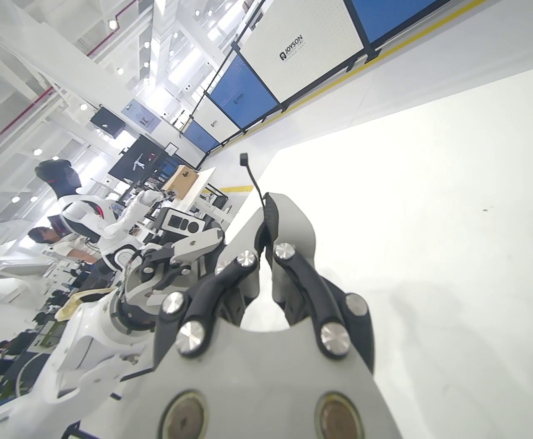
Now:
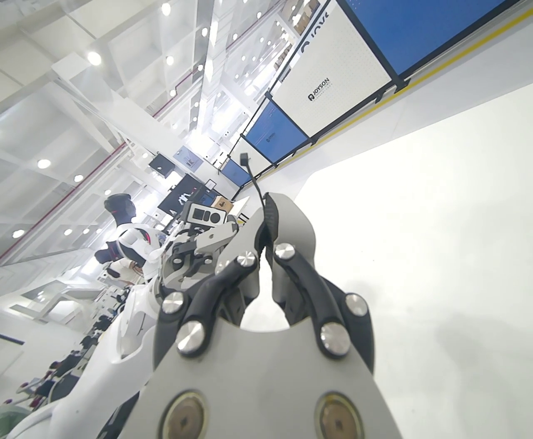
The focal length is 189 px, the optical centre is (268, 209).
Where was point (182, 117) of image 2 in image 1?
[129, 61]
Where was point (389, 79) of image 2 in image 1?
[362, 46]
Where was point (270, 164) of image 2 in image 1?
[238, 129]
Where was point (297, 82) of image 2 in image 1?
[268, 35]
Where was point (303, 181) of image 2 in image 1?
[272, 151]
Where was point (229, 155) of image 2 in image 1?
[191, 116]
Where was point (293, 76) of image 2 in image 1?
[264, 27]
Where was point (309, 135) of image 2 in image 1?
[279, 101]
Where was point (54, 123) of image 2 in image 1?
out of view
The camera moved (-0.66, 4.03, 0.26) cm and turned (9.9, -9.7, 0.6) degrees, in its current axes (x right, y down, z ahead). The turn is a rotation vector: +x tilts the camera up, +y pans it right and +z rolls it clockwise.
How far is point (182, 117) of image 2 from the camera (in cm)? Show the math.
Same point in image 1: (129, 61)
Lens distortion: small
Without the rotation = (129, 61) rotated by (-9.9, 9.7, -0.6) degrees = (183, 119)
Disparity in y = 119 - 117 = 2 px, too small to triangulate
Estimated depth ≈ 576.2 cm
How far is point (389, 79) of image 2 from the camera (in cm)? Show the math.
Same point in image 1: (362, 46)
Lens distortion: small
Without the rotation = (362, 46) rotated by (-9.9, 9.7, -0.6) degrees = (389, 83)
Disparity in y = 83 - 79 = 4 px, too small to triangulate
Estimated depth ≈ 200.9 cm
